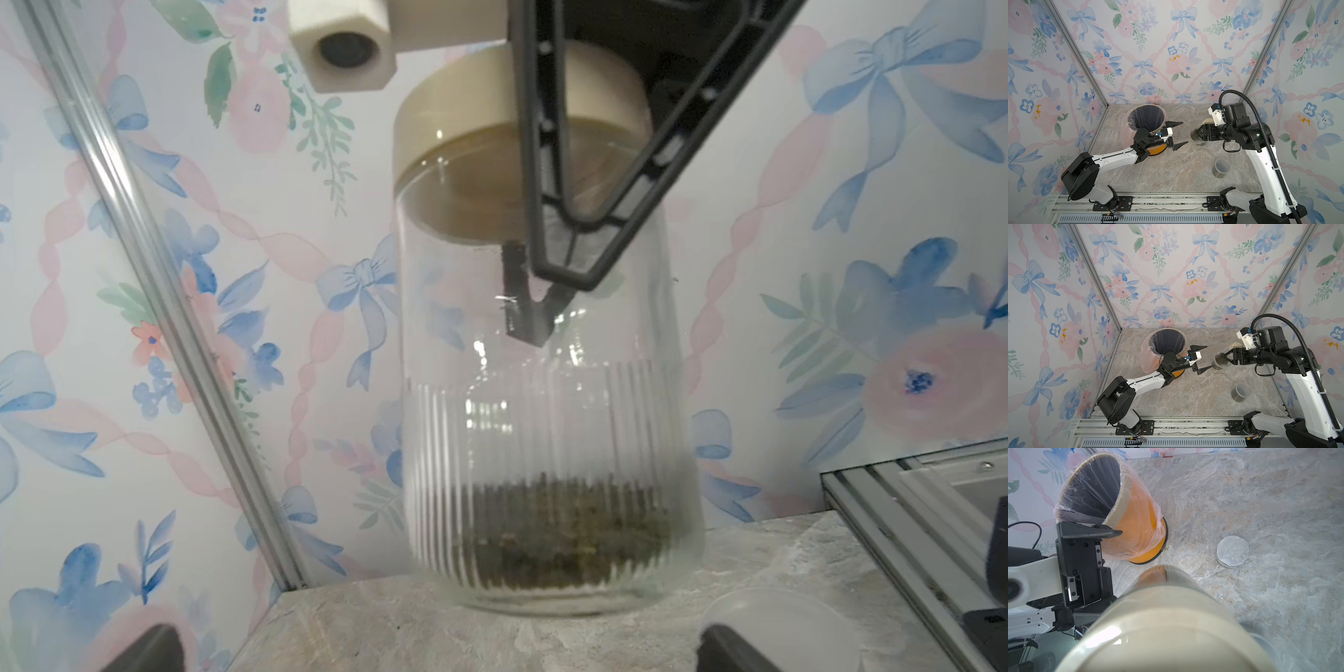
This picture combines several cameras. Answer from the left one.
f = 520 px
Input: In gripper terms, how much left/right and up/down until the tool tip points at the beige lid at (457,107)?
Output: Right 0.2 cm, up 7.9 cm
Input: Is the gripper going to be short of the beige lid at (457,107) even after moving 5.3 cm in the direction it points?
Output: Yes
